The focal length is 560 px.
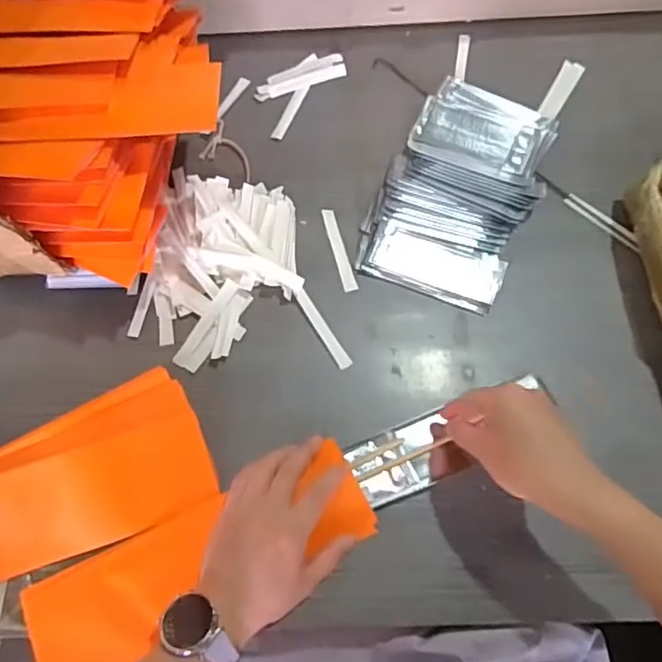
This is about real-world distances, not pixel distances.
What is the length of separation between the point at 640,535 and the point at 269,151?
46.2 centimetres

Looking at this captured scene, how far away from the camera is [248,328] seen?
1.708 feet

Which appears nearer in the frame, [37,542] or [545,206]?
[37,542]

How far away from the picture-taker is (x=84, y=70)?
0.419 m

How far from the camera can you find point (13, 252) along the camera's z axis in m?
0.444

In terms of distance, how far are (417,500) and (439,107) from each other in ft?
1.264

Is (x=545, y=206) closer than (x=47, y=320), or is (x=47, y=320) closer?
(x=47, y=320)

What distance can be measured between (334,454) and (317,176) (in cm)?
28.6

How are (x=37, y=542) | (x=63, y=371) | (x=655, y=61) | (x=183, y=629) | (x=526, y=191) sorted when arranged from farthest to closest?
(x=655, y=61) → (x=526, y=191) → (x=63, y=371) → (x=37, y=542) → (x=183, y=629)

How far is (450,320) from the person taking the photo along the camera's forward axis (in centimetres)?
53.6

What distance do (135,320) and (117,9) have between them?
27.0 centimetres

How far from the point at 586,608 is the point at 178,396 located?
0.360 m

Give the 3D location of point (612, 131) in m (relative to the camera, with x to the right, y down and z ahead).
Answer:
(0.287, -0.207, 0.608)

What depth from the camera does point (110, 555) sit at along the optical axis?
0.445 meters

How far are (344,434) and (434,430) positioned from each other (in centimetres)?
7.6

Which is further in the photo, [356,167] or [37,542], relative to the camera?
[356,167]

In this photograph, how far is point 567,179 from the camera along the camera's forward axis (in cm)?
59.8

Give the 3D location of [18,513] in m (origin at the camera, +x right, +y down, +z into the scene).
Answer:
(-0.240, 0.139, 0.413)

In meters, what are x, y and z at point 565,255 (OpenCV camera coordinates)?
(0.219, -0.073, 0.558)

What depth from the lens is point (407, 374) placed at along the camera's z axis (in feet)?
1.687

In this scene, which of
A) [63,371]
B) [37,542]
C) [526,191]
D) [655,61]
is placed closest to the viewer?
[37,542]

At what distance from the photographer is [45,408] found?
49.0cm

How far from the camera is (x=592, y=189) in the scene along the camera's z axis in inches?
23.23
